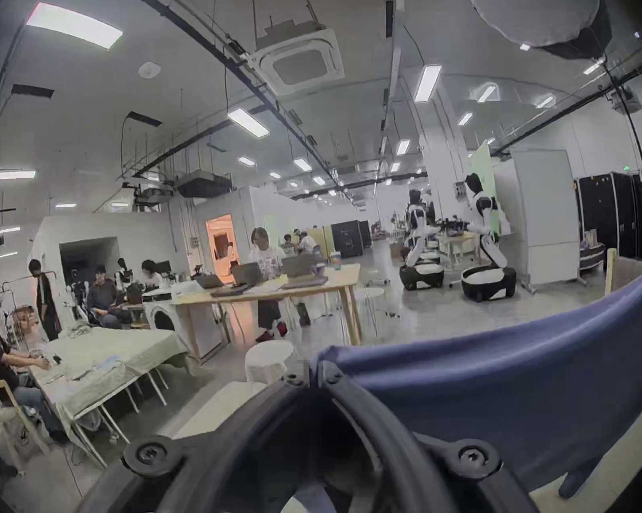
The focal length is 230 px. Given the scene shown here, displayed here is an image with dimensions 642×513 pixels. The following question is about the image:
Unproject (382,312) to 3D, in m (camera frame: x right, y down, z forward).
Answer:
(0.781, 0.699, 2.751)

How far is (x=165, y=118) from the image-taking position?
435.2 cm

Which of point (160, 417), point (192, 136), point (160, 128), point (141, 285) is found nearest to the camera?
point (160, 417)

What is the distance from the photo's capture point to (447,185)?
4.88m

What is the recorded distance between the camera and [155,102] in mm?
3609

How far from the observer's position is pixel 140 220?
5476mm

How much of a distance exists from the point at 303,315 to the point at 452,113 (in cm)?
589.4

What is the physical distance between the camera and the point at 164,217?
20.802 feet

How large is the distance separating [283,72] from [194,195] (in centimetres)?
516.9

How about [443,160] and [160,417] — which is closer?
[160,417]

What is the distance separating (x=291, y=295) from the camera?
1.64 m

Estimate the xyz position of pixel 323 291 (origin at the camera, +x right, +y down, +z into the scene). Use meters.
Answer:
(0.020, 0.239, 1.553)

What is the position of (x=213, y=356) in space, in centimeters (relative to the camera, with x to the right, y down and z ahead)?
(-119.7, 110.7, 218.2)

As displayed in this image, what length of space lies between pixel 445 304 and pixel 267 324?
7.100 ft

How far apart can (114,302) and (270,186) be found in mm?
7352

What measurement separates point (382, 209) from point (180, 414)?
801.2 cm

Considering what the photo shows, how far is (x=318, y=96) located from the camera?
17.733 ft

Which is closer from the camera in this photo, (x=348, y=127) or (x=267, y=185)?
(x=348, y=127)

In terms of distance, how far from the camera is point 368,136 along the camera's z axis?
784.8 cm

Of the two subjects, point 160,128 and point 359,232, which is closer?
point 160,128

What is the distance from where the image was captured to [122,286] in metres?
3.85

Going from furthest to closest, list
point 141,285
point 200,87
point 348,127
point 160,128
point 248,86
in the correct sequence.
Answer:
point 348,127 > point 160,128 > point 200,87 > point 248,86 > point 141,285

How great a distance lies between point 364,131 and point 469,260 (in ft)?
20.44
